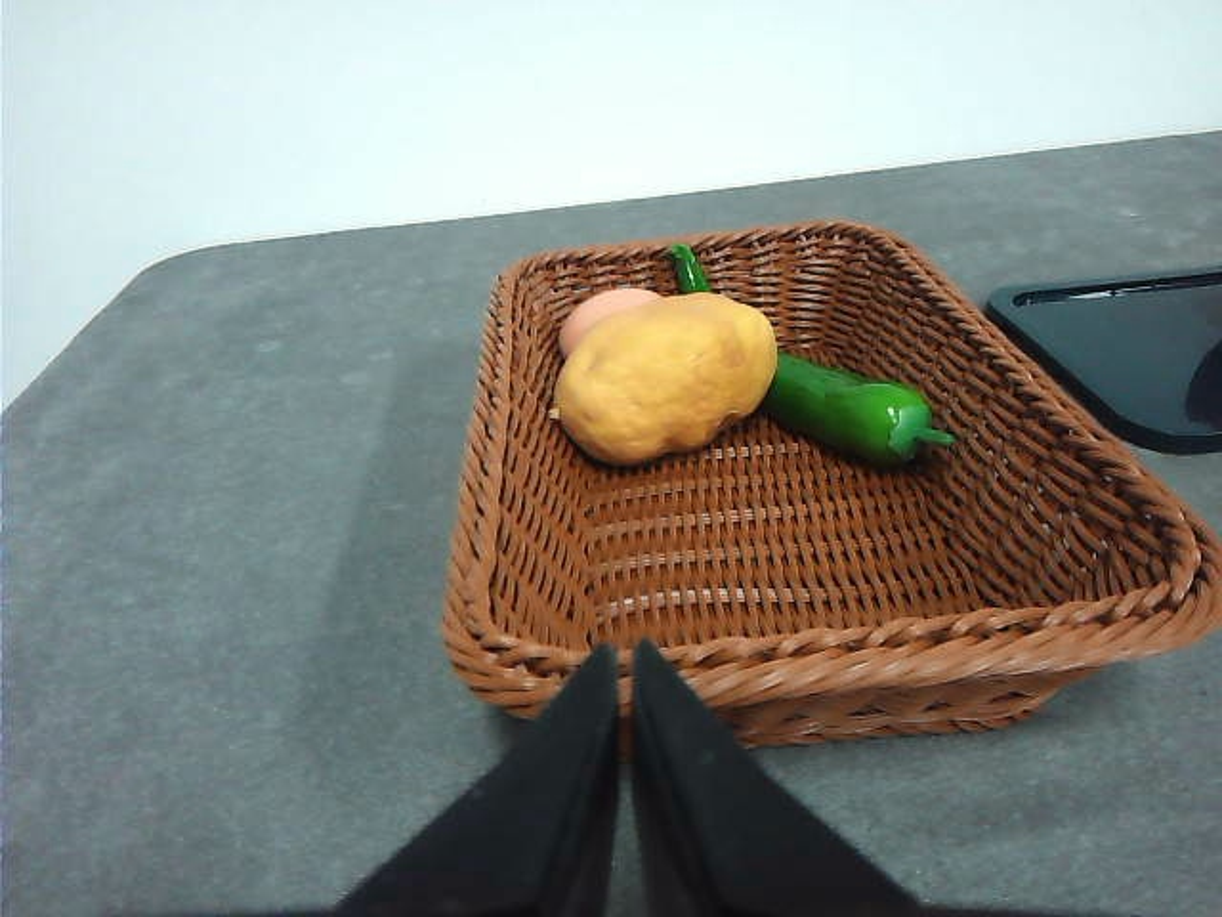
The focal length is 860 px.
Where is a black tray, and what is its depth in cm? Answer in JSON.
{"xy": [1127, 356], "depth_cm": 42.1}
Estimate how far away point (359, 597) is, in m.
0.320
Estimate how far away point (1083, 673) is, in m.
0.221
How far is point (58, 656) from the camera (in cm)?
30.4
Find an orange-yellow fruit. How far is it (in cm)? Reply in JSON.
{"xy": [665, 375], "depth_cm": 32.8}
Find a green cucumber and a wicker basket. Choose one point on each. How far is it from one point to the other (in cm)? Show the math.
Green cucumber: pixel (842, 407), depth: about 33.4 cm
Wicker basket: pixel (1072, 553), depth: about 25.2 cm
Offset across the image: about 6.5 cm
Depth offset = 33.4 - 25.2 = 8.2 cm
Distance = sqrt(offset across the image^2 + depth offset^2) = sqrt(6.5^2 + 8.2^2) = 10.5 cm
